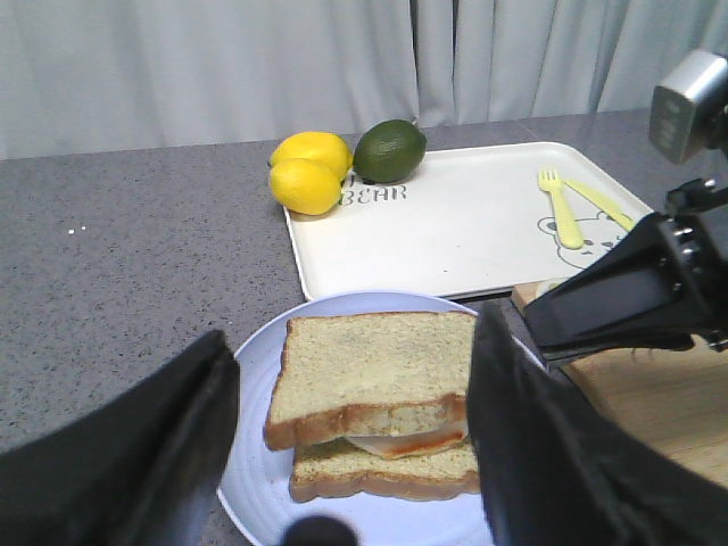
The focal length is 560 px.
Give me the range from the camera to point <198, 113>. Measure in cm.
Point <198, 113> sits about 70.3 cm away.
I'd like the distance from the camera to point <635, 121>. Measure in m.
Depth: 0.821 m.
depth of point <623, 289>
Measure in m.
Roughly 0.261 m.
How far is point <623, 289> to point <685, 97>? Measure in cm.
Just about 8.8 cm.
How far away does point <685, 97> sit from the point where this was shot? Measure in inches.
9.5 in from the camera.
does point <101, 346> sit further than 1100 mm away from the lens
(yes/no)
no
